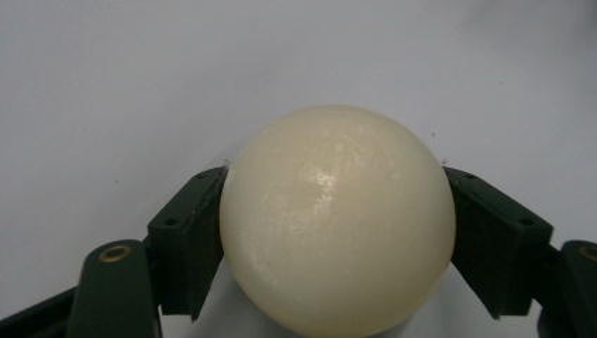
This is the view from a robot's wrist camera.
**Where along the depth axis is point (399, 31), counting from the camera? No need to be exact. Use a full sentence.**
Relative to the camera, point (399, 31) sits at a depth of 0.15 meters.

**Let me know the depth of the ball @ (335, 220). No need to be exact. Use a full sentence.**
The distance between the lens and the ball @ (335, 220) is 0.07 meters.

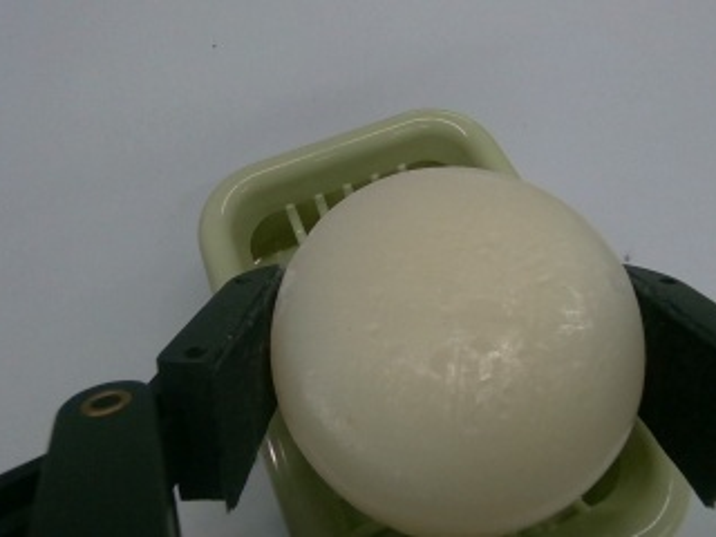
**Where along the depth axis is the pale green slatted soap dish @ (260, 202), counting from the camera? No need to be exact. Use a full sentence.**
Relative to the camera, the pale green slatted soap dish @ (260, 202) sits at a depth of 0.14 meters.

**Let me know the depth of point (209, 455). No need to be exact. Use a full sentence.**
The distance between the lens and point (209, 455) is 0.07 meters.

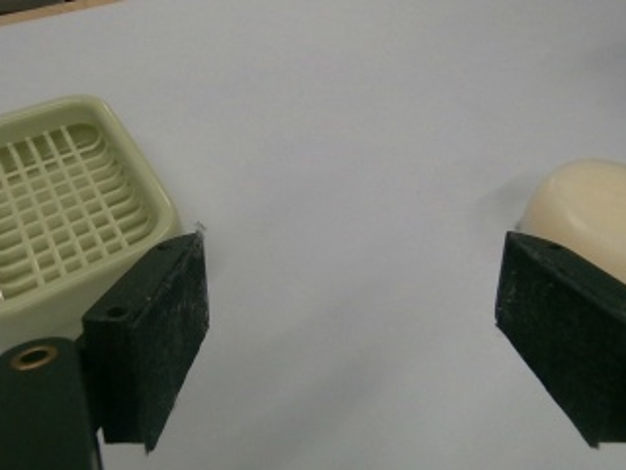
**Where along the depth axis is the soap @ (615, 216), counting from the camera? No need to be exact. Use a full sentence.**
Relative to the camera, the soap @ (615, 216) sits at a depth of 0.18 meters.

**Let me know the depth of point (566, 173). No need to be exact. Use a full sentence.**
The distance between the lens and point (566, 173) is 0.20 meters.

